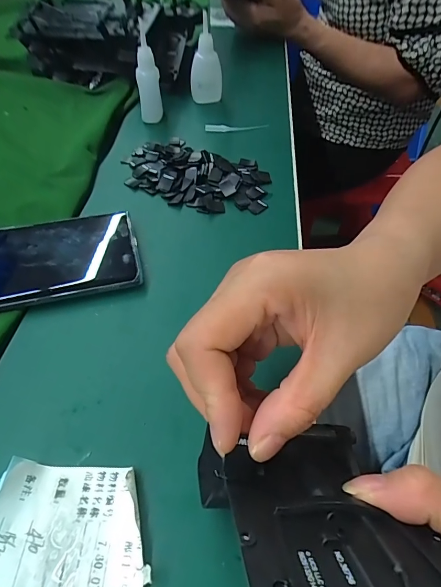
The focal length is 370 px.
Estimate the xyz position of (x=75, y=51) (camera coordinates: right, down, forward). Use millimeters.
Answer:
(-163, -274, 420)

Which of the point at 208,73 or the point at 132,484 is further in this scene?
the point at 208,73

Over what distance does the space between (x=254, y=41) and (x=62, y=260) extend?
21.28 inches

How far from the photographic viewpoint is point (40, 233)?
260mm

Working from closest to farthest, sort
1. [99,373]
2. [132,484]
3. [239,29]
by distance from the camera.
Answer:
1. [132,484]
2. [99,373]
3. [239,29]

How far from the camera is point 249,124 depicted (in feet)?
1.280

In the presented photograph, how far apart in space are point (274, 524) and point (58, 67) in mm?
513

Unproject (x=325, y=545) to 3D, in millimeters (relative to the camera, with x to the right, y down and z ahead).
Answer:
(31, 76, 111)

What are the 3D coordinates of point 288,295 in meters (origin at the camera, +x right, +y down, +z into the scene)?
(0.024, 0.001, 0.128)

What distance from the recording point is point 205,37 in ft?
1.259

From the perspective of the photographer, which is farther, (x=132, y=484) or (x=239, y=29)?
(x=239, y=29)

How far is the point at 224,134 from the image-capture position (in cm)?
38.4

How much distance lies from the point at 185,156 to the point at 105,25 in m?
0.210

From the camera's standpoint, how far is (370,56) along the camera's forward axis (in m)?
0.555

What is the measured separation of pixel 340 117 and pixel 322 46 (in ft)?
0.521

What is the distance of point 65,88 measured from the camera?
422mm

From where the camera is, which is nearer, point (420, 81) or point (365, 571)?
point (365, 571)

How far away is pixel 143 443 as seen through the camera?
0.594ft

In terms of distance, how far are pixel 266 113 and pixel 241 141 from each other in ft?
0.228

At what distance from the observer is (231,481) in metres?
0.135

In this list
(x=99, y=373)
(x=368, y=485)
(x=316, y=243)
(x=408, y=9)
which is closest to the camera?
(x=368, y=485)

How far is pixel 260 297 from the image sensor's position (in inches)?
4.96

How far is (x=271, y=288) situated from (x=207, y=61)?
36.6 cm
